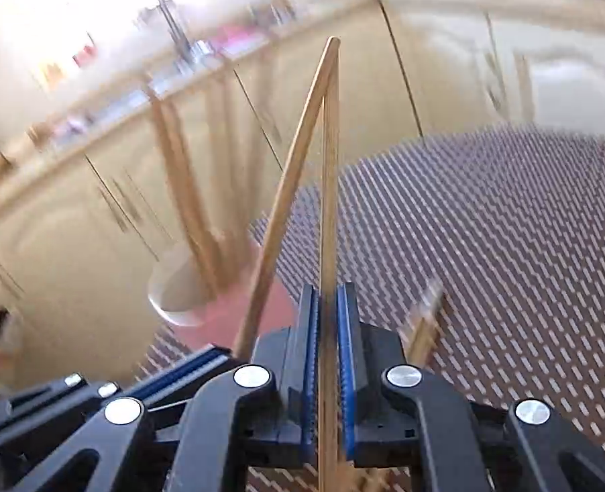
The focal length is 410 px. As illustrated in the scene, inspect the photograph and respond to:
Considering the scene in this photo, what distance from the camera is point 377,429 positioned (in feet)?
0.234

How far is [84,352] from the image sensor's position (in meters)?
1.181

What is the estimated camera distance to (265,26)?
1111mm

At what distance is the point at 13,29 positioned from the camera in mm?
1075

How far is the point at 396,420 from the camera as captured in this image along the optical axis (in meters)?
0.074

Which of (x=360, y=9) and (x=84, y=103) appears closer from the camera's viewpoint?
(x=360, y=9)

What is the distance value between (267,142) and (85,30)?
37.27 inches

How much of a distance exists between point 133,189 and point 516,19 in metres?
0.940

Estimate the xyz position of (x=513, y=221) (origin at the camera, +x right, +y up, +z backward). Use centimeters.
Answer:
(18.3, 1.7, -32.6)

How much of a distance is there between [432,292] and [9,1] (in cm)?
166.2

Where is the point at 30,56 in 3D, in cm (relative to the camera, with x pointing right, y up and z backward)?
(-101.4, 64.7, -115.3)

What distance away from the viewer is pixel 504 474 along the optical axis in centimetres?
6.2

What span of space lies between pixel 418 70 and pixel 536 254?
0.840 m

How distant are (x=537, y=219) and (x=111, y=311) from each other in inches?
45.42

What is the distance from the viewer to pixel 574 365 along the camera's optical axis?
0.705ft

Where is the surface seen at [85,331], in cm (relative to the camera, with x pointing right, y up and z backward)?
(-67.4, -28.4, -114.7)

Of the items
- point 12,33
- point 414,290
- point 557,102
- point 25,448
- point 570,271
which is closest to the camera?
point 25,448

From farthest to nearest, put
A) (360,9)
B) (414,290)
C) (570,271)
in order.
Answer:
(360,9) → (414,290) → (570,271)

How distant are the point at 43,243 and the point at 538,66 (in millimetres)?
1231

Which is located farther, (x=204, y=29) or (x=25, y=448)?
(x=204, y=29)

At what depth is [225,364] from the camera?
14.0cm

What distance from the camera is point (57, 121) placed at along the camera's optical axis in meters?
1.287

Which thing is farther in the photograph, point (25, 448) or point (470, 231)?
point (470, 231)
